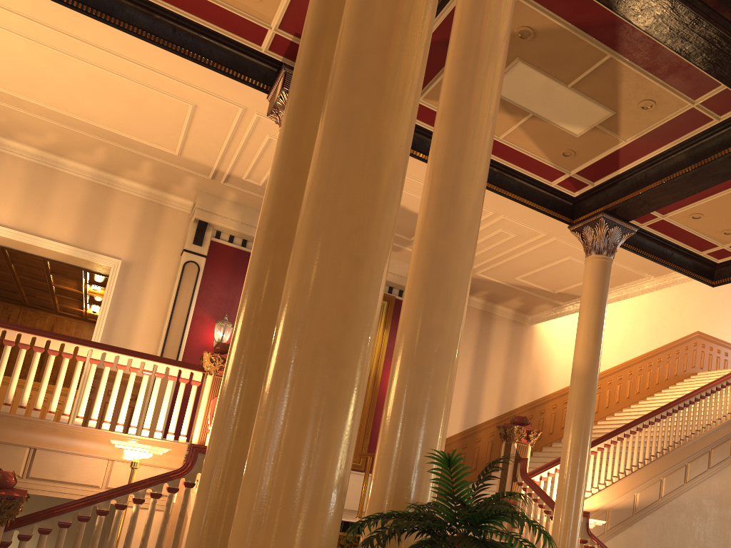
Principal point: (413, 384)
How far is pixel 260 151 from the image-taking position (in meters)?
8.68

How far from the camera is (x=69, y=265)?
33.9ft

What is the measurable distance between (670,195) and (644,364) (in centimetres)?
883

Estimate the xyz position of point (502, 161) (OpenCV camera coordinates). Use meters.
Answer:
(1.06, -2.80, 7.80)

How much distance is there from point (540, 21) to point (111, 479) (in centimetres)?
607

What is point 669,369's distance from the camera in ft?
52.7

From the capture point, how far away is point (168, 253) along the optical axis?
10.6 metres

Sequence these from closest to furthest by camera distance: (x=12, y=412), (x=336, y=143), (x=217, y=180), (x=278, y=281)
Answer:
(x=336, y=143)
(x=278, y=281)
(x=217, y=180)
(x=12, y=412)

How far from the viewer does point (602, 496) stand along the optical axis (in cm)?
956

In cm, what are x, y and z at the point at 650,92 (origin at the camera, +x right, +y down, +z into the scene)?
(232, -292, 620)

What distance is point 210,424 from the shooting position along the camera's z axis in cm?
662

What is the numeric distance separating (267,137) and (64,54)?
7.97 feet

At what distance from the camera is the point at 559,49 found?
19.1 ft

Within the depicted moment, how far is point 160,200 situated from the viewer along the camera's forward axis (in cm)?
1057

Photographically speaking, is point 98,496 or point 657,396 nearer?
point 98,496

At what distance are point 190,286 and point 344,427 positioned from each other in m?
9.22

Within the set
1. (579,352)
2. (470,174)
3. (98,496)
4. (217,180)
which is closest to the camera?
(470,174)

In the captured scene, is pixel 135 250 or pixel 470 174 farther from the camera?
pixel 135 250

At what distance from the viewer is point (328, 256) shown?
2.06 m

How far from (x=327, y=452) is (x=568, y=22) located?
5.16 m

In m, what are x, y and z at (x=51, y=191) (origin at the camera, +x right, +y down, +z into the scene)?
(-5.79, -3.06, 9.83)

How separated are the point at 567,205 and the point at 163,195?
6769 millimetres

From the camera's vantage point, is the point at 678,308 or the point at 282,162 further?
the point at 678,308
